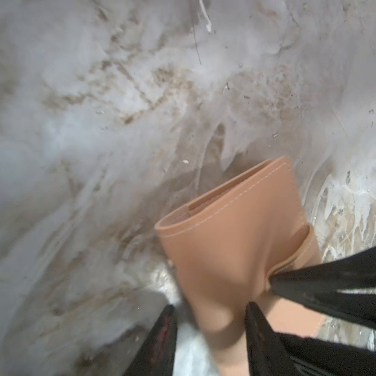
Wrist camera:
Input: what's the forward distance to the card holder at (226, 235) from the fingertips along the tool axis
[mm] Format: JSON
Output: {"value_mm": 11}
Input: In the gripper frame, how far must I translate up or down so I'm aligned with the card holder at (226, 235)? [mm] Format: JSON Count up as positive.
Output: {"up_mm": 35}
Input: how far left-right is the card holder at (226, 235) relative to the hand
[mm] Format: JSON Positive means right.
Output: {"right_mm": 8}
